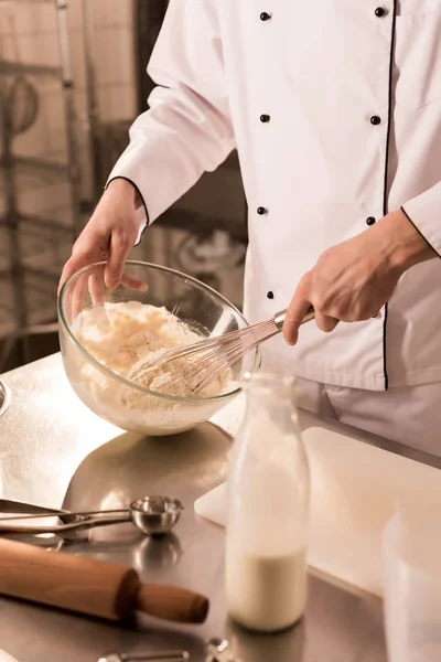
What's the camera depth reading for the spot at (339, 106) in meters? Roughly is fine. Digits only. 1.5
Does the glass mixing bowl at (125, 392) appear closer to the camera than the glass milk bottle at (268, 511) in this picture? Nope.
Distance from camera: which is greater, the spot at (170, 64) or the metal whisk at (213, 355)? spot at (170, 64)
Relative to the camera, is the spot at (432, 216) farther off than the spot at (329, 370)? Nope.
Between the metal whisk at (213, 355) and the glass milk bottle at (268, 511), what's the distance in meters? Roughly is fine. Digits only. 0.3
